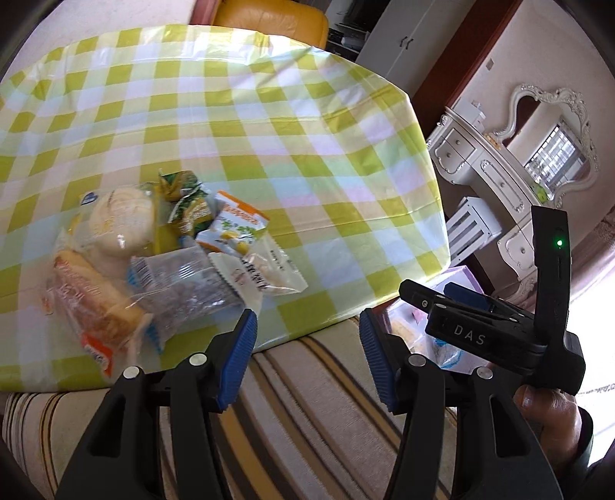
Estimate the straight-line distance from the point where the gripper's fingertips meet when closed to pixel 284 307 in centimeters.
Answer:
8.7

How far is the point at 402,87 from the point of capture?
4.822ft

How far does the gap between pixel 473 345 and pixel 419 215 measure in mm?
317

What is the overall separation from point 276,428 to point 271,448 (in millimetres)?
15

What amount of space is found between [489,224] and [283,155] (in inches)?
46.36

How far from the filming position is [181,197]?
0.198m

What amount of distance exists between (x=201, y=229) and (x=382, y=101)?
1.368 ft

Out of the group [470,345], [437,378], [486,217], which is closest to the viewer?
[437,378]

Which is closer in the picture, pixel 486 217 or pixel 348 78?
pixel 348 78

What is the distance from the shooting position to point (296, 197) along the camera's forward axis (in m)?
0.304

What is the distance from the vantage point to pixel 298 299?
0.224m

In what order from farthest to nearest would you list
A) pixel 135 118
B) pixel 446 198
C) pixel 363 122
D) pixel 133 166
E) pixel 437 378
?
pixel 446 198, pixel 363 122, pixel 135 118, pixel 133 166, pixel 437 378

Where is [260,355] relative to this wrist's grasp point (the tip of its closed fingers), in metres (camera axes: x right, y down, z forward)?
(-0.040, 0.049, 0.053)

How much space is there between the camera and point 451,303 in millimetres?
136

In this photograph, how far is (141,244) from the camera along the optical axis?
0.550 ft

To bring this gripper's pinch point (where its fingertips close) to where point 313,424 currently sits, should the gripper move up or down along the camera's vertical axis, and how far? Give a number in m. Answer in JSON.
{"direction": "down", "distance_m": 0.070}

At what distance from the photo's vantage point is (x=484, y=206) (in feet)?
3.587

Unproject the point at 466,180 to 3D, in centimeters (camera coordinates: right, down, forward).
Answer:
(104.4, -50.1, 125.9)

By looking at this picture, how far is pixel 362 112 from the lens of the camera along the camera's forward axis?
0.403 metres

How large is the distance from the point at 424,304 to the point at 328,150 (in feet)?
1.078

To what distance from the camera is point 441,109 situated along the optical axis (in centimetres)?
116.6

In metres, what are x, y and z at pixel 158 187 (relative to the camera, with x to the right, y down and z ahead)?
(-0.149, -0.068, 0.195)

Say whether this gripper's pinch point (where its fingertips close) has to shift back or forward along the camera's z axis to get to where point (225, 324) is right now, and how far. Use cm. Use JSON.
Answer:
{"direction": "forward", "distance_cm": 5.4}

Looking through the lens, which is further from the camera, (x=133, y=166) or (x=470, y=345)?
(x=133, y=166)

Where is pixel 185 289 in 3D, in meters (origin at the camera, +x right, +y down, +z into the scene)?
(-0.089, 0.024, 0.153)

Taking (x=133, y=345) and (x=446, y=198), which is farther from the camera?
(x=446, y=198)

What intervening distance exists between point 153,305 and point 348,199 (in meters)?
0.290
